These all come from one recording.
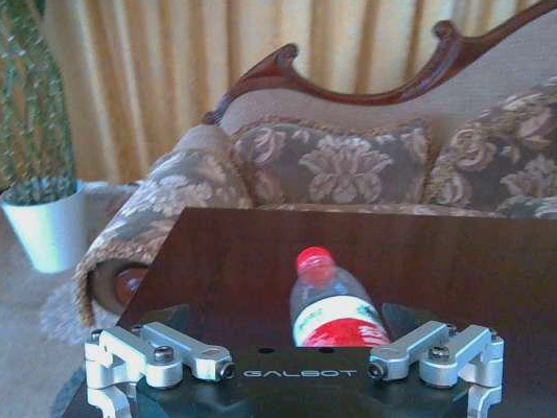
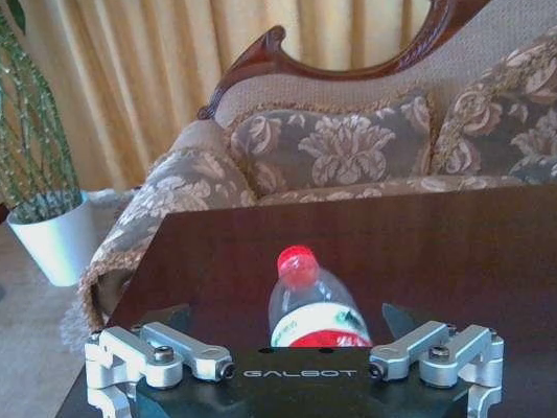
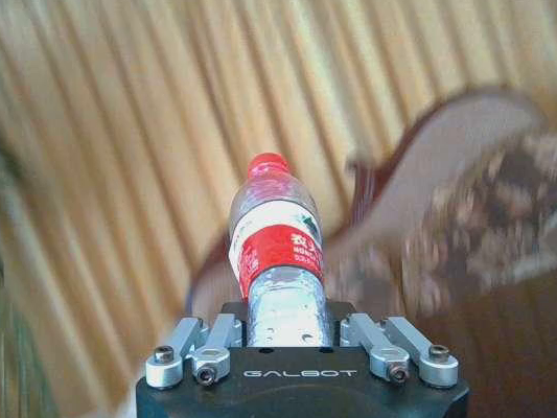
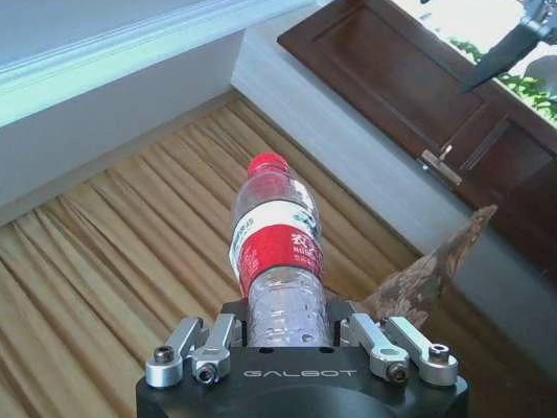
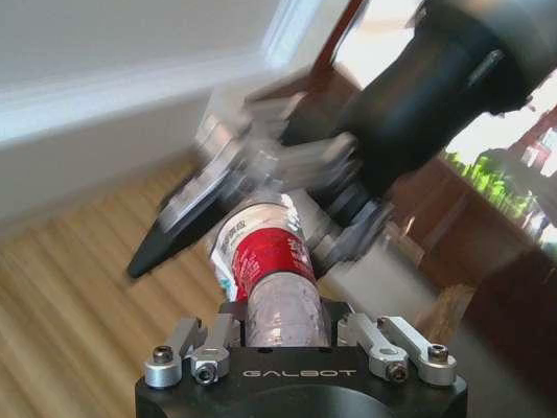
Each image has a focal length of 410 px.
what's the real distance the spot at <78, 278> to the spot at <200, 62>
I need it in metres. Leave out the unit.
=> 1.47
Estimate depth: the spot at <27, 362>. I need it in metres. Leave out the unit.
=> 1.85
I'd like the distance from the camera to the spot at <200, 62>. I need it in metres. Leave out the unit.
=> 2.55
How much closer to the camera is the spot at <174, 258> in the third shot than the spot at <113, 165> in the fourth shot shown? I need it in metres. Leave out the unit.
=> 0.45
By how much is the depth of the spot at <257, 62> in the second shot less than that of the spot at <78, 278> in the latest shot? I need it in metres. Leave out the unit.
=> 0.71
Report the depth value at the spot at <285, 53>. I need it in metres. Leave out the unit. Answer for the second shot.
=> 1.54
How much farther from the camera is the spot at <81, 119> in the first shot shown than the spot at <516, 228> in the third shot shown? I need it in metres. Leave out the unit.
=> 0.85
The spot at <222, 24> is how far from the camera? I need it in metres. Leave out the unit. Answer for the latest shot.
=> 2.47
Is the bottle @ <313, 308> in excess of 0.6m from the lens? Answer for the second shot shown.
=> No
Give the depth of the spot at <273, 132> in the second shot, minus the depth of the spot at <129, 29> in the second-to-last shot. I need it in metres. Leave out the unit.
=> -0.73
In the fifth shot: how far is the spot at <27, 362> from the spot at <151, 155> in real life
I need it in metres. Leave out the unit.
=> 1.32
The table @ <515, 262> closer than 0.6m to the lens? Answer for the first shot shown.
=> Yes
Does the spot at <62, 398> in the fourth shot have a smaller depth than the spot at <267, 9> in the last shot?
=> Yes
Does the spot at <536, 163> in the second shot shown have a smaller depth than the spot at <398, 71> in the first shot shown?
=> Yes
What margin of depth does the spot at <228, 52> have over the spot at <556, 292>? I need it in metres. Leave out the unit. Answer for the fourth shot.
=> 0.47
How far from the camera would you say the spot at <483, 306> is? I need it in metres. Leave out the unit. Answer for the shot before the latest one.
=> 2.42
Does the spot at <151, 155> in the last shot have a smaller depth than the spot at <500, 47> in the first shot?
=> No
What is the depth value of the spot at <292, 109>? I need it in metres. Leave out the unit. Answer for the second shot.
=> 1.40
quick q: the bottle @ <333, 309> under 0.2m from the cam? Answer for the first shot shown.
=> No
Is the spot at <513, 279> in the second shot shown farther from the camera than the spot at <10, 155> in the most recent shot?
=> No
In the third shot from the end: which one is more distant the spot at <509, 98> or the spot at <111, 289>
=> spot at <111, 289>
